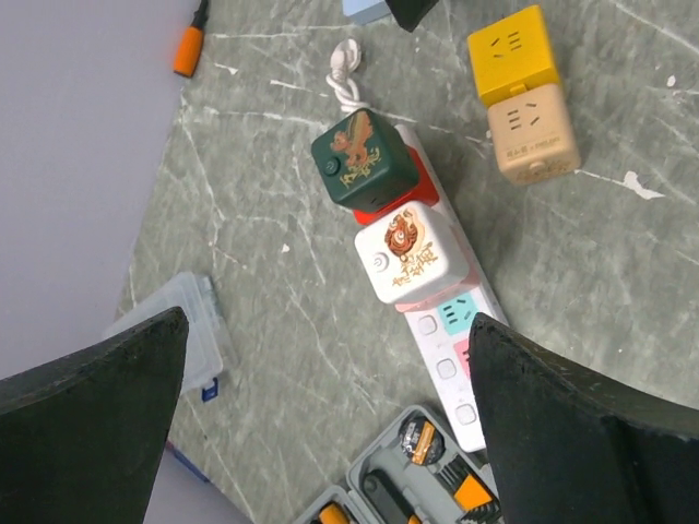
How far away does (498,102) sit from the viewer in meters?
0.383

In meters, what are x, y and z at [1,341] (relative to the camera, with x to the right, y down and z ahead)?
(-0.451, 0.103, 0.602)

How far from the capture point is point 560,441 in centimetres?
8.5

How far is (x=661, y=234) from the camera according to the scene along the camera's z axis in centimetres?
36.5

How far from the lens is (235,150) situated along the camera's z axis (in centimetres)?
60.7

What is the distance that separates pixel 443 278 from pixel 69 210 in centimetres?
52.5

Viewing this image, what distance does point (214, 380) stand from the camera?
0.577m

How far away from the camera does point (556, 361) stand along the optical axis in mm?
102

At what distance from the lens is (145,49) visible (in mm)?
608

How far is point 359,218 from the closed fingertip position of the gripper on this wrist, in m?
0.261

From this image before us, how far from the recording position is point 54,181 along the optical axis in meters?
0.579

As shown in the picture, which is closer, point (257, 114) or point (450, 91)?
point (450, 91)

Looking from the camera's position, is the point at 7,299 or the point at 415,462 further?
the point at 7,299

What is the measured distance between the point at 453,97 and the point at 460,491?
0.368m

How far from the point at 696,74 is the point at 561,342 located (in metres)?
0.231

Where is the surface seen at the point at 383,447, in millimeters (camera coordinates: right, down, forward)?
(34, 182, 461)

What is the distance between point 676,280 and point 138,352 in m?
0.390

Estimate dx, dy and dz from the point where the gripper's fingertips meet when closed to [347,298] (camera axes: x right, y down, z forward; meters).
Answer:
(0.005, 0.021, 0.362)

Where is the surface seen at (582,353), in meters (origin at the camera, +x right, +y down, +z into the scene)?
(0.194, 0.076, 0.391)

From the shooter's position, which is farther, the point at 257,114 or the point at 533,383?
the point at 257,114

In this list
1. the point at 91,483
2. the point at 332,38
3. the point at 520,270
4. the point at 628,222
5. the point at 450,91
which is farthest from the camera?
the point at 332,38

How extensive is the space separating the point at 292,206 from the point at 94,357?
1.523ft

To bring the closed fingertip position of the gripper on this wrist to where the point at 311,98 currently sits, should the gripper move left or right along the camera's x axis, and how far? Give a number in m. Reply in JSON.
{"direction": "left", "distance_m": 0.037}

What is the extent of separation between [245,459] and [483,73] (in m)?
0.503

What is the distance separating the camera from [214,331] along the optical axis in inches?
22.48

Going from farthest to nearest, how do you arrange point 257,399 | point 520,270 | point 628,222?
point 257,399 → point 520,270 → point 628,222

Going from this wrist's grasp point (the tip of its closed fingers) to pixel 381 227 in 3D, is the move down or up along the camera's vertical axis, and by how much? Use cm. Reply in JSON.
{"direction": "up", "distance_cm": 4.2}
